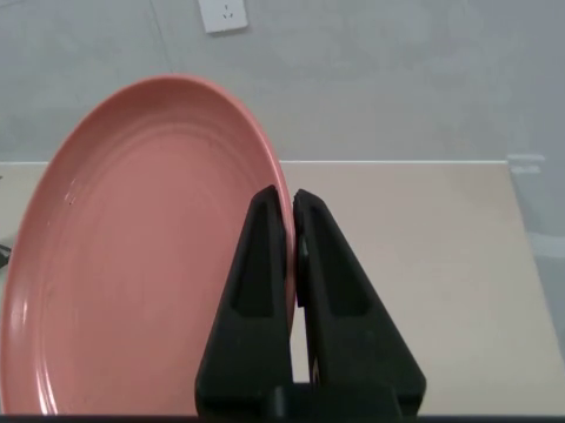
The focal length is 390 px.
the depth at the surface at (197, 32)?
0.713 m.
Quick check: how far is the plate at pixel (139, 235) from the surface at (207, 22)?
0.647 m.
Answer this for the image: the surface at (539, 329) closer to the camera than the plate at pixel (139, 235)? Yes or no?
No.
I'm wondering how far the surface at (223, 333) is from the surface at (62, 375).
0.132 m.
